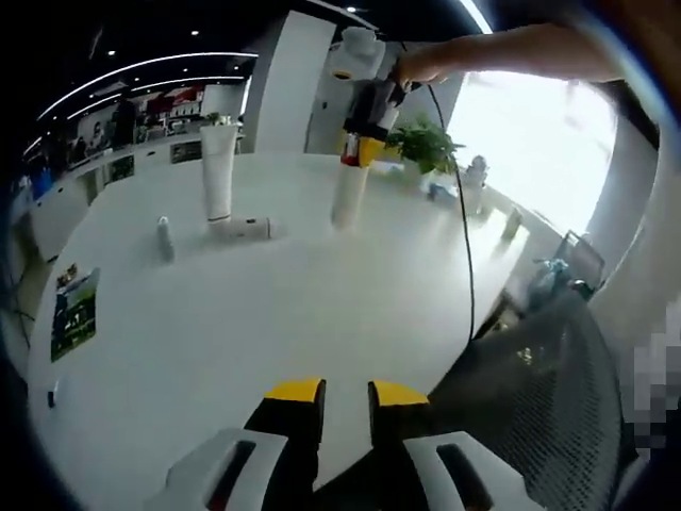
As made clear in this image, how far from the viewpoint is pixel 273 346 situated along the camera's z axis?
0.704 feet

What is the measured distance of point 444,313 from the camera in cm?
31.2

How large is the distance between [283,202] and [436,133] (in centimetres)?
79.1

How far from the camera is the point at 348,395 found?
0.192 m

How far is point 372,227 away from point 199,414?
455mm

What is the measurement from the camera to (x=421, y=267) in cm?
39.7

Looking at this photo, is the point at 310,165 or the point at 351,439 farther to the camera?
the point at 310,165

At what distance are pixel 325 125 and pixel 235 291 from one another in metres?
3.415

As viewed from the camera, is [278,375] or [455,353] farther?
[455,353]

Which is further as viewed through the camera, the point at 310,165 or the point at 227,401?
the point at 310,165

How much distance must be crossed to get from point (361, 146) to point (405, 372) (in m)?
0.287

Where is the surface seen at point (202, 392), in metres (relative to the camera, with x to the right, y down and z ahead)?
(-0.133, 0.103, 0.154)

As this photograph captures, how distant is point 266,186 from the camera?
1.831 feet

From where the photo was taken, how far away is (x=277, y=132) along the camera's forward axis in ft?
7.065

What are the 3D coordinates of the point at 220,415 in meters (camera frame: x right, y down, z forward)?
(-0.110, 0.118, 0.144)

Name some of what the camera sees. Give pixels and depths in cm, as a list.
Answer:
- short white bottle (247, 227): 33.4 cm
- white round table (234, 351): 19.7 cm
- small slim bottle (165, 238): 26.4 cm
- tall white bottle (349, 195): 33.1 cm
- potted plant (425, 144): 82.0 cm
- upright white tube (219, 170): 27.2 cm

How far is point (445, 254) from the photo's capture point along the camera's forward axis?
0.467m

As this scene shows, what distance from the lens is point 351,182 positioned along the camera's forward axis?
31.7 centimetres
